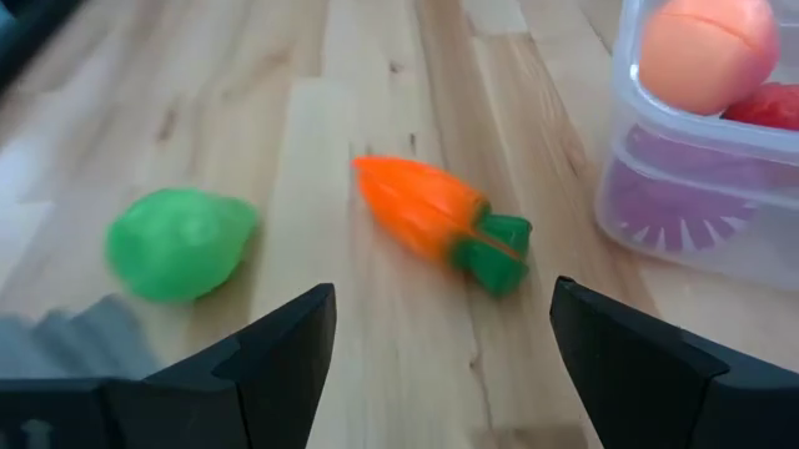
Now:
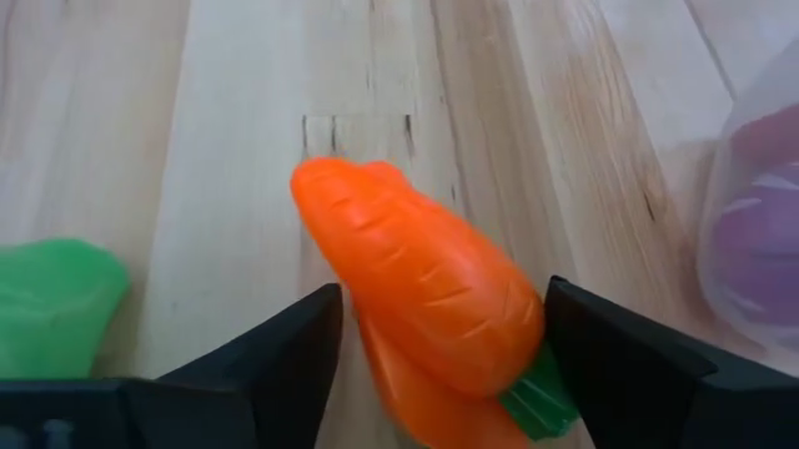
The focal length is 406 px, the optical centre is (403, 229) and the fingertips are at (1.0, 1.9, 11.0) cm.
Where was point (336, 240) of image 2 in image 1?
[370, 191]
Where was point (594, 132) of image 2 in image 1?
[535, 130]
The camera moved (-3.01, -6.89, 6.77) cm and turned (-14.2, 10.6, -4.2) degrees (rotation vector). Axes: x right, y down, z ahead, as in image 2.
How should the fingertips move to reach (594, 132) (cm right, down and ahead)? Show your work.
Same point in image 1: (535, 130)
Lens distortion: small
With the camera's turn undone = (535, 130) rotated by (14.2, -10.6, 4.2) degrees = (475, 30)
Shift in x = 475 − 594 = -119 px
Pixels from centre = 475 − 403 = 72 px
Depth = (focal length × move right − pixels from centre × move ahead) / shift = (406 × (-3.01) − 72 × 6.77) / (-119) = (-1222.06 − 487.44) / (-119) = -1709.5 / (-119) = 14.4 cm
Right of the camera = (x − centre x) × depth / focal length = (594 − 403) × 14.4 / 406 = 6.8 cm
Down from the camera = (y − centre y) × depth / focal length = (132 − 229) × 14.4 / 406 = -3.4 cm
From the fingertips = (right, down, depth) − fingertips = (6.8, -3.4, 14.4) − (1.0, 1.9, 11.0) = (5.8, -5.3, 3.4) cm
Between the fingers? no
